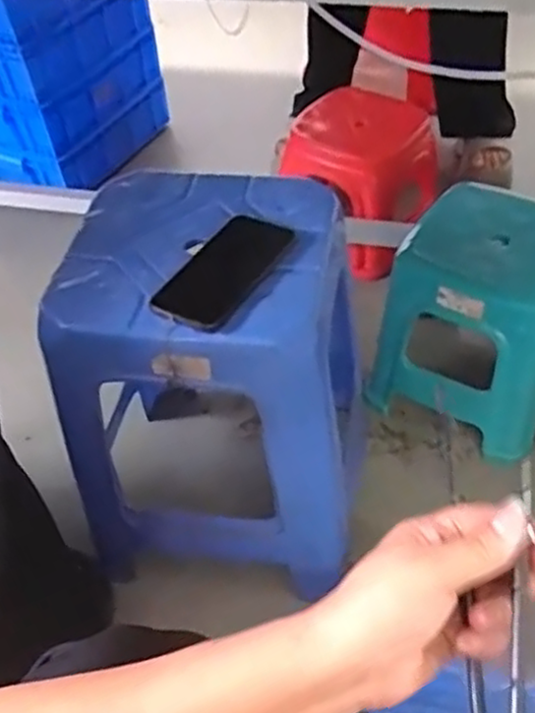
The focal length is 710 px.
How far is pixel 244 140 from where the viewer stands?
5.669 feet

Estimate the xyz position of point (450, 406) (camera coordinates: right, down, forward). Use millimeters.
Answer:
(272, 75, 1036)

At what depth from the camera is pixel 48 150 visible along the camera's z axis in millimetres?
1495

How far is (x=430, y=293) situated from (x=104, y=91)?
3.024 feet

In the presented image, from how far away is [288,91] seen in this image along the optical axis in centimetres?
170.9

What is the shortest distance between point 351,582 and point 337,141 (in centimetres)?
111.8

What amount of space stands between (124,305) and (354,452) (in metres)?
0.51

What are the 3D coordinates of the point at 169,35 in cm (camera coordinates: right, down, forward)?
(-23.3, -76.9, 190.5)

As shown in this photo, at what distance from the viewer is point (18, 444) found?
1.14 meters

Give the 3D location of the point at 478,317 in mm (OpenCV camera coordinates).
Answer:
(282, -50, 948)

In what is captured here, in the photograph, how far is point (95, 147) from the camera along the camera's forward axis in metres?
1.55

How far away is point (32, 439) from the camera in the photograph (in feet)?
3.77

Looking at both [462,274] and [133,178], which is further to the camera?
[462,274]

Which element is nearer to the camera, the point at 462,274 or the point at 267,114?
the point at 462,274

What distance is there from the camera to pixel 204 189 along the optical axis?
840 millimetres

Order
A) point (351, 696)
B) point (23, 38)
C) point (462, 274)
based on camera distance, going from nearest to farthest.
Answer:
point (351, 696), point (462, 274), point (23, 38)

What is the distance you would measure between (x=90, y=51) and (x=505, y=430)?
1.07m

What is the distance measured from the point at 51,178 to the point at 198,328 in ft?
3.14

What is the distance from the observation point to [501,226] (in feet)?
3.39

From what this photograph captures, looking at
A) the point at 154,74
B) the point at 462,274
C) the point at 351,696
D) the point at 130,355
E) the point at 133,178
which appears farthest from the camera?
the point at 154,74

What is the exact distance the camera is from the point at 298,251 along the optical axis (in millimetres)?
739

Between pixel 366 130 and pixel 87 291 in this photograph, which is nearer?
pixel 87 291

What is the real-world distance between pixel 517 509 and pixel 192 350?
408 mm
